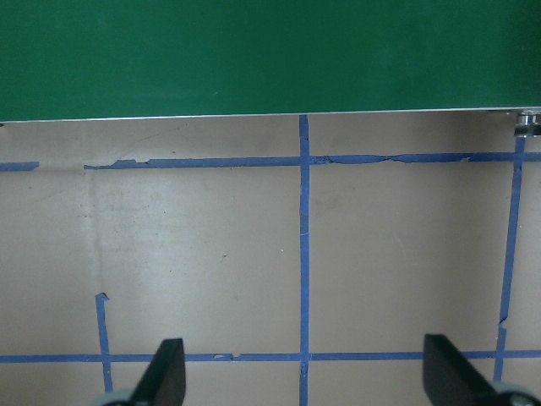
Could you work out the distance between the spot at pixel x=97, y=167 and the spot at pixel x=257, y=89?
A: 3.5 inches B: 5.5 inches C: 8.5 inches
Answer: C
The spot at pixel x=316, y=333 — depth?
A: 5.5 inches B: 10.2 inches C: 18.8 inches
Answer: C
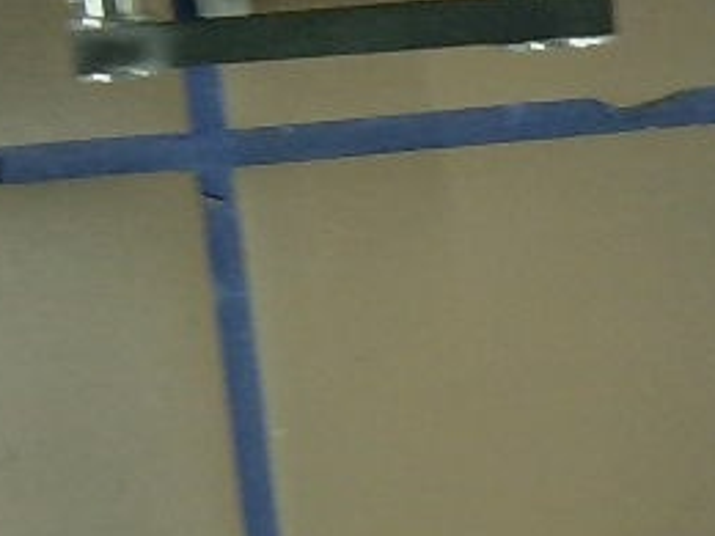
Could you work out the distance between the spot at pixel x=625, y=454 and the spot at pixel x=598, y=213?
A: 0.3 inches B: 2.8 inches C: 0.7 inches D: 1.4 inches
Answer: B
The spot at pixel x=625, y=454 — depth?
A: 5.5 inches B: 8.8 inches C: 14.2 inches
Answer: C
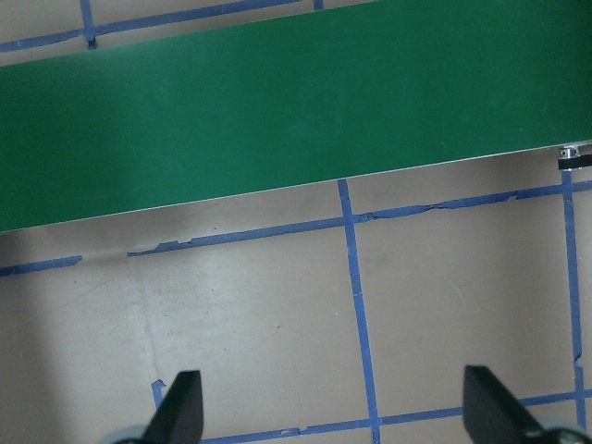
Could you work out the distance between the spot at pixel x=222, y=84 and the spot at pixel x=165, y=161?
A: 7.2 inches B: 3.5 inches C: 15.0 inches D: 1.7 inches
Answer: B
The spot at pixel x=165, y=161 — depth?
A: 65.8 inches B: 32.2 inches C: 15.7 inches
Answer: C
